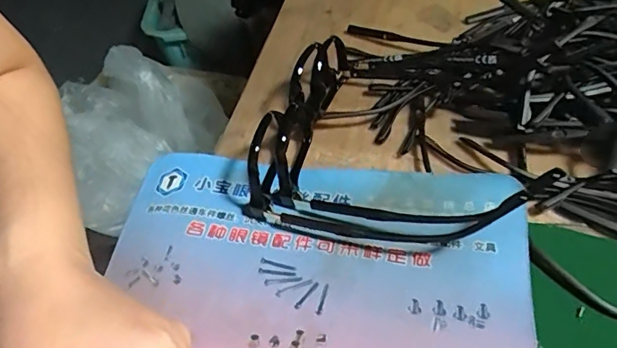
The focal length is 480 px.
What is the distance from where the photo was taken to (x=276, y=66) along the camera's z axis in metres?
0.393

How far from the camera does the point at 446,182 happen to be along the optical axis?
0.289 meters

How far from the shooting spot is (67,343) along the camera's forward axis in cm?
17.6

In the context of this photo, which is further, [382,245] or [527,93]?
[527,93]

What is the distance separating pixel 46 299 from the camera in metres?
0.190

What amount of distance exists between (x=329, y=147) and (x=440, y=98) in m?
0.091

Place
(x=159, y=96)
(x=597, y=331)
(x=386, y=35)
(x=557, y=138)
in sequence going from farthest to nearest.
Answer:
(x=159, y=96)
(x=386, y=35)
(x=557, y=138)
(x=597, y=331)

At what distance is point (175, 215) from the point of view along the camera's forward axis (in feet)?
0.979

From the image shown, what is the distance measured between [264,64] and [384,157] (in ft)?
0.445

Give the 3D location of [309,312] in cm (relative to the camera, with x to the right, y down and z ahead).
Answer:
(0.1, 7.2, 25.1)

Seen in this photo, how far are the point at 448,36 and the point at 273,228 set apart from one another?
226mm

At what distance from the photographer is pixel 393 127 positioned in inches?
13.45

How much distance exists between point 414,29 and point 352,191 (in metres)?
0.195

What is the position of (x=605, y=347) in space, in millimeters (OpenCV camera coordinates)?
(145, 84, 235)

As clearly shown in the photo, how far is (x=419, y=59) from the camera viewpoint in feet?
1.206

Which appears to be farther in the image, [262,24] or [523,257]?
[262,24]

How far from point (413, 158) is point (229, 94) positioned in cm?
79.5

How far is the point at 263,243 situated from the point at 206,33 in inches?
40.88

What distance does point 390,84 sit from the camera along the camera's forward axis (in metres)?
0.361

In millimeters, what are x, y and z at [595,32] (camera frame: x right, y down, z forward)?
(195, -96, 328)

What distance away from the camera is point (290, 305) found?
0.254 m

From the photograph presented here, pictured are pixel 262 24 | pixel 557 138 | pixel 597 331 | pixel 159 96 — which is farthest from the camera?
pixel 262 24
